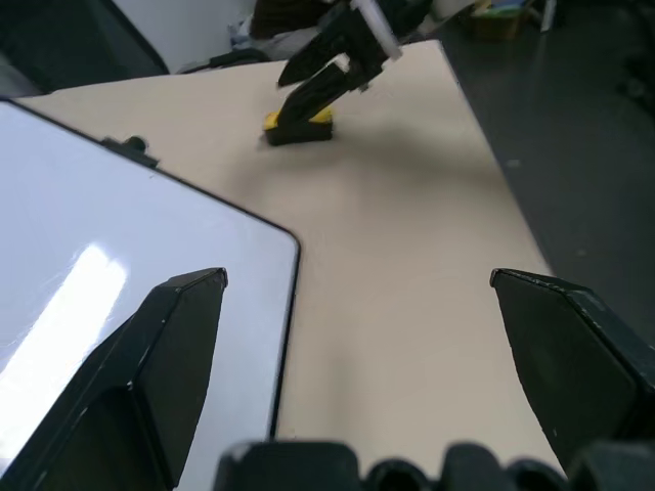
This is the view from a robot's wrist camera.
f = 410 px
Pixel (x=64, y=358) is how far from the camera, in millimeters? Answer: 163 mm
Taking depth into account, what's the distance between pixel (x=209, y=352) and pixel (x=8, y=284), in millimeters? Answer: 136 mm
Quick one: depth of pixel (x=339, y=360), in millimeters? Answer: 219 mm
How far into the scene is pixel (x=8, y=284), counting from the camera, in millimeters? Answer: 169 mm
